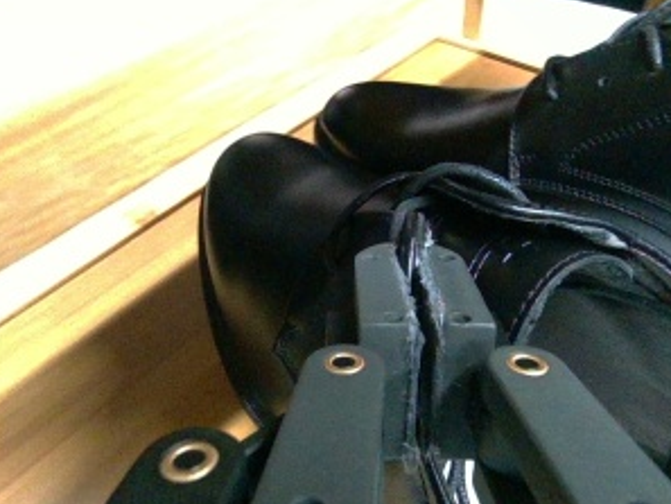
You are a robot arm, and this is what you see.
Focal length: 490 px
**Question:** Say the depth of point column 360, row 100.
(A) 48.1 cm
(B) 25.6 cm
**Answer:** B

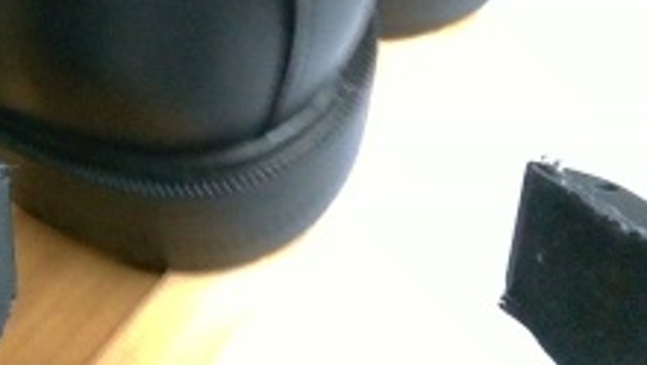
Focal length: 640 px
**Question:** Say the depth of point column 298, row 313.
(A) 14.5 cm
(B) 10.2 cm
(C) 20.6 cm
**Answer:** A

